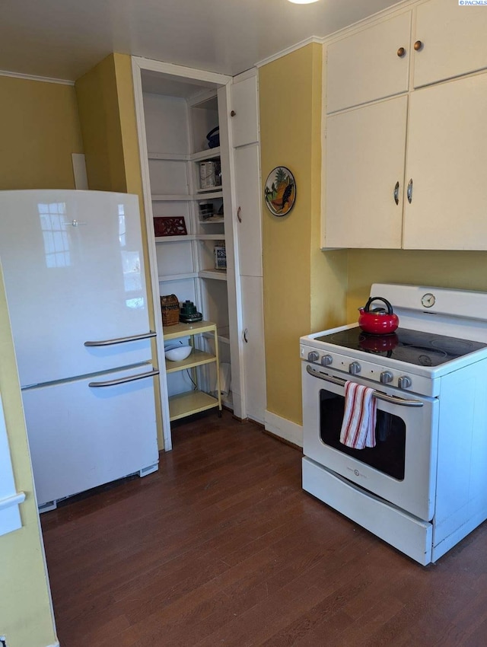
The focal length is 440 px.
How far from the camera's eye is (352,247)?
7.87 ft

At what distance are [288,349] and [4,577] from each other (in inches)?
72.0

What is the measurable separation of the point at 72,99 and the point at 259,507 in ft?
8.83

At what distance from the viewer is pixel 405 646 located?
1494 mm

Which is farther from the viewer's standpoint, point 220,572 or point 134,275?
point 134,275

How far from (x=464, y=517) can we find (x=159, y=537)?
139cm

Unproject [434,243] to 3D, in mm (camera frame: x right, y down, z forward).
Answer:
(855, -357, 1979)

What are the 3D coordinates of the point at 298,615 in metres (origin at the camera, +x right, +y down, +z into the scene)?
(0.20, 1.08, 1.63)

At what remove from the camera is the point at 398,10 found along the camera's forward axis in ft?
6.35

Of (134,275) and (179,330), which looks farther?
(179,330)

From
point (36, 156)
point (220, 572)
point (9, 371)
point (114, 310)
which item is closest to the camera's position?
point (9, 371)

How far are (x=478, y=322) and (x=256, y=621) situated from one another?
1.56 meters

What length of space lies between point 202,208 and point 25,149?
1.25 m

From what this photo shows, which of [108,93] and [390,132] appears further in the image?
[108,93]

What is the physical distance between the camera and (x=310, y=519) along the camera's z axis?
2154 millimetres

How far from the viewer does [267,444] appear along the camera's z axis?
288 cm

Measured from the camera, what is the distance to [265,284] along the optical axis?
9.27ft

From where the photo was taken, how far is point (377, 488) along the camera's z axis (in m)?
1.96

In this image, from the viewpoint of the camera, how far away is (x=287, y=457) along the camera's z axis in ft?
8.86

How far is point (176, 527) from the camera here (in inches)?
84.5

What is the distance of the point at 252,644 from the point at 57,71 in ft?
9.91

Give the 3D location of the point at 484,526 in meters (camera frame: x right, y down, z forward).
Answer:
(1.13, 0.95, 2.06)

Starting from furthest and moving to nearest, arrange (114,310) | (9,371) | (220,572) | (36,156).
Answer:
(36,156) → (114,310) → (220,572) → (9,371)
